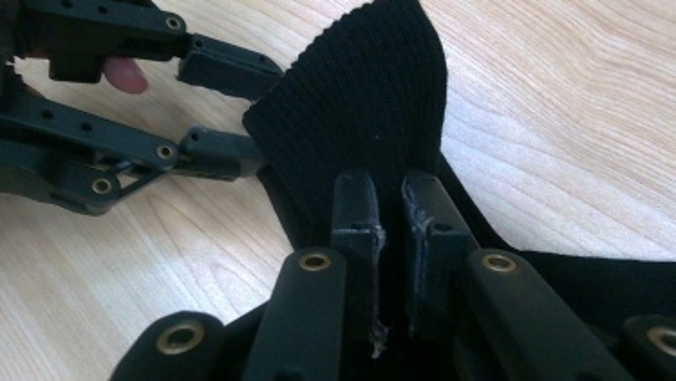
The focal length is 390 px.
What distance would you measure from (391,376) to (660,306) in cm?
9.4

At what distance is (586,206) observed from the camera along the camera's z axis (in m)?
0.151

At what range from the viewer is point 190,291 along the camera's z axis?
167mm

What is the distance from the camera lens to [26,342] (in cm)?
17.2

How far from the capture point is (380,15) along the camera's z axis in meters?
0.110

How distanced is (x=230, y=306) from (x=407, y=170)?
0.323ft

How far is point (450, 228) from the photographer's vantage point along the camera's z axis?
77 mm

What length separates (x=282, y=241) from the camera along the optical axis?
0.548 ft

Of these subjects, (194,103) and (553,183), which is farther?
(194,103)

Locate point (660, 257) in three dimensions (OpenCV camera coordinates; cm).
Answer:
(11.8, 2.5, 14.1)

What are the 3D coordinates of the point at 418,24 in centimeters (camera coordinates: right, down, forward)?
(2.3, -4.7, 11.0)

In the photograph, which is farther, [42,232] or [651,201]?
[42,232]

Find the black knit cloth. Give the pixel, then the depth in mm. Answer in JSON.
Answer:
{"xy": [369, 103], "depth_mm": 109}

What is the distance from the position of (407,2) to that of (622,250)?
0.393 feet

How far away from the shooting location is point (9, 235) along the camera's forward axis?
0.624ft

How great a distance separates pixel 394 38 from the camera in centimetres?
10.9

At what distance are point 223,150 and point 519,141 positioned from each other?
0.120 metres
